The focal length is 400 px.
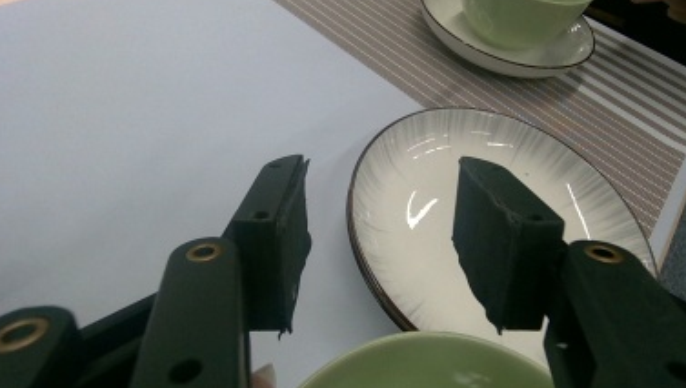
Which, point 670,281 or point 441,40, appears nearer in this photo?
point 441,40

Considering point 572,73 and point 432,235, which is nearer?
point 432,235

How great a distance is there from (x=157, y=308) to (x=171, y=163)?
8.66 inches

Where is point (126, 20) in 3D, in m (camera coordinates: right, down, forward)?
(-0.184, -0.147, 0.339)

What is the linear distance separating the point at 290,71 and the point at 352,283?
19.0cm

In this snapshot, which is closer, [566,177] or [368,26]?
[566,177]

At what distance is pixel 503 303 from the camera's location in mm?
80

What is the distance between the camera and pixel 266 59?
1.103 feet

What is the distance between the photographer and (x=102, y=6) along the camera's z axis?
13.65 inches

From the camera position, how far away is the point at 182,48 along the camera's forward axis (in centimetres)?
32.9

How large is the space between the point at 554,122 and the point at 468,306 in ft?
0.69

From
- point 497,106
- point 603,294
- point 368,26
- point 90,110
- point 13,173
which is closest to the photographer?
point 603,294

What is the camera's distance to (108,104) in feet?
0.93

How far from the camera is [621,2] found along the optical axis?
0.47 meters

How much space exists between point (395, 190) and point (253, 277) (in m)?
0.18

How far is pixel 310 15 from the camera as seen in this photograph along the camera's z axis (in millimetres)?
382

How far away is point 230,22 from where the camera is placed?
358 mm

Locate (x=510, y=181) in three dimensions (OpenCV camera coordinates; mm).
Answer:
(39, -3, 92)

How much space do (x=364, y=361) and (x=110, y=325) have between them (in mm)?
80

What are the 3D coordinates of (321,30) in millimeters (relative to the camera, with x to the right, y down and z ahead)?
(-20, -154, 372)

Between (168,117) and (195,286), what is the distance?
25.0cm

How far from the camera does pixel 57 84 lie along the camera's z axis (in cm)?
28.7

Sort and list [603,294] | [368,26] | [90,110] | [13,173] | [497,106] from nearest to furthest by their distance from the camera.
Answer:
[603,294] → [13,173] → [90,110] → [497,106] → [368,26]
